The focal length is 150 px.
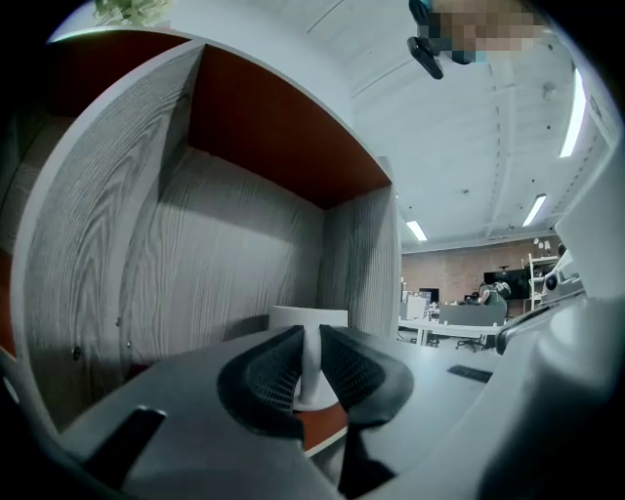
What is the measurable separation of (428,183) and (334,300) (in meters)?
3.004

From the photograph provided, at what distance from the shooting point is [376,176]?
17.4cm

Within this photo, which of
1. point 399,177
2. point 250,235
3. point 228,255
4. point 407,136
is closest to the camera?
point 228,255

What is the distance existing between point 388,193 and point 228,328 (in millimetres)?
268

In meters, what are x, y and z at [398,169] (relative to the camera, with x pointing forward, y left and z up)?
(1.986, -1.370, 1.307)

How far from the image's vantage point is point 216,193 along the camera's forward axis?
0.157 metres

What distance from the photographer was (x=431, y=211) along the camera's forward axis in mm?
2819

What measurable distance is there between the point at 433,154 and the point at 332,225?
2.474 metres

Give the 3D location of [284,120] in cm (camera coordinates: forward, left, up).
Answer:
(11.4, 2.8, 12.7)

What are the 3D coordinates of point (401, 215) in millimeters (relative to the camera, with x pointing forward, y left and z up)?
(3293, -2204, 889)

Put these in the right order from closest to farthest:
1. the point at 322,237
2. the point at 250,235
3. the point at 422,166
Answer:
the point at 250,235
the point at 322,237
the point at 422,166

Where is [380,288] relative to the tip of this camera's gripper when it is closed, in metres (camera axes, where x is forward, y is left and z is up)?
(0.056, -0.073, 0.008)

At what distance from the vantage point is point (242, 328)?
0.161 m

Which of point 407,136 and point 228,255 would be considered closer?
point 228,255

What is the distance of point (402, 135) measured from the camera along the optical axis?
1412 mm

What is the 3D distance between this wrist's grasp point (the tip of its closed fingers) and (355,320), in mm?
94

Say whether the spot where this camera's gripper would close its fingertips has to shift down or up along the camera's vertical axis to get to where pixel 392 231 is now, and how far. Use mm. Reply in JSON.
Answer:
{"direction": "up", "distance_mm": 77}

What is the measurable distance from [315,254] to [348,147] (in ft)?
0.552

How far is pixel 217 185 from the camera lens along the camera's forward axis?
15.8 cm

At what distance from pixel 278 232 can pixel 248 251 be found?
53 mm

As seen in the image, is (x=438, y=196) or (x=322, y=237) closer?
(x=322, y=237)

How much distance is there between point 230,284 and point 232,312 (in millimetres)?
33

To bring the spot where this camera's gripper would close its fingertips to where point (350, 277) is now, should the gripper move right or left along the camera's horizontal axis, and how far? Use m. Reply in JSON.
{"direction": "right", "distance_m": 0.045}

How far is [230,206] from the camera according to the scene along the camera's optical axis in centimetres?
16.9

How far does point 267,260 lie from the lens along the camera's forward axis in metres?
0.194

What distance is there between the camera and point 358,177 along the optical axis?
181 mm

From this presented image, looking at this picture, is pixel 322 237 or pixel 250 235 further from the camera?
pixel 322 237
